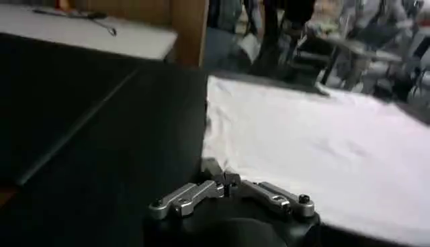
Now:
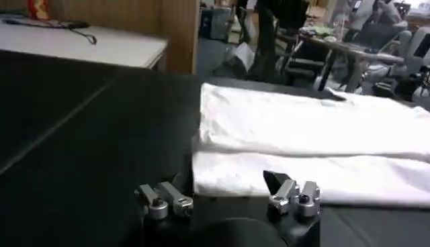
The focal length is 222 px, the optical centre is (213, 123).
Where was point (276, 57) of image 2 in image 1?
[279, 51]
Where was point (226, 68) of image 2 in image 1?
[232, 58]
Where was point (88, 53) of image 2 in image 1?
[109, 44]
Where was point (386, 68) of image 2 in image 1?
[386, 66]
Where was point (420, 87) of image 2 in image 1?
[414, 87]
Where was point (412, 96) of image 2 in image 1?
[408, 95]
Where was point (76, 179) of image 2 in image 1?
[119, 143]
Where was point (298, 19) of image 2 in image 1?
[304, 14]
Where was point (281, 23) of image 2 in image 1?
[288, 15]
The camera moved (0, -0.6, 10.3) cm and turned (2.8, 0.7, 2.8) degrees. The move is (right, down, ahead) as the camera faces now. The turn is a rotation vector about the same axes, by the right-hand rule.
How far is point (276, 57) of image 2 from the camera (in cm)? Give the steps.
Same point in image 1: (279, 51)
Lens distortion: small
Without the rotation = (279, 51) rotated by (-2.8, -0.7, -2.8) degrees = (272, 60)
Parallax in x = 272 - 276 = -4 px, too small to triangulate
Depth ≈ 160.3 cm
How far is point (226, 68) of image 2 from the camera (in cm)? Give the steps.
Same point in image 1: (232, 58)
Lens distortion: small
Without the rotation = (232, 58) rotated by (-2.8, -0.7, -2.8) degrees = (226, 69)
Parallax in y = 69 - 68 = 1 px, too small to triangulate
Depth ≈ 374.4 cm
